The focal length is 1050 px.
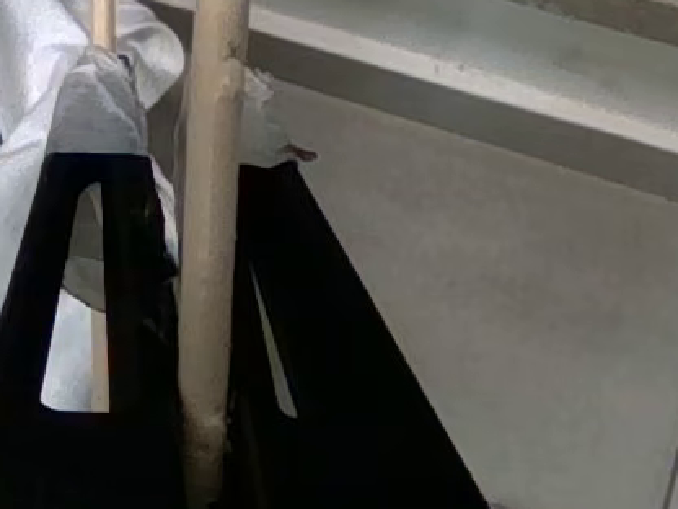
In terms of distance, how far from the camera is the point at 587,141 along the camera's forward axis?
74.6 cm

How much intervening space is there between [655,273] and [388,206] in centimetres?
17.7

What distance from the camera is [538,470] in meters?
0.760

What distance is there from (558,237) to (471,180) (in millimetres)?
68

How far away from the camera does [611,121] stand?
721 mm

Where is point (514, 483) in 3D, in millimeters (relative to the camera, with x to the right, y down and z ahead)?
(106, 146, 758)

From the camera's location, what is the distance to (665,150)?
0.730 m

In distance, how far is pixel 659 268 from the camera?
30.94 inches

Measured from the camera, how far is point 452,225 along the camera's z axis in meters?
0.788

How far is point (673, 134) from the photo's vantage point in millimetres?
717

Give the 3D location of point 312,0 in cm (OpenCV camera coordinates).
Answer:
(-1.7, -16.5, 69.4)

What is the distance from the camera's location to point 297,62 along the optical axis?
0.771 m

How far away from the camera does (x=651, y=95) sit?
0.689m

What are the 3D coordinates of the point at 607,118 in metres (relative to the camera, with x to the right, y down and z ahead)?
(0.162, -0.088, 0.720)
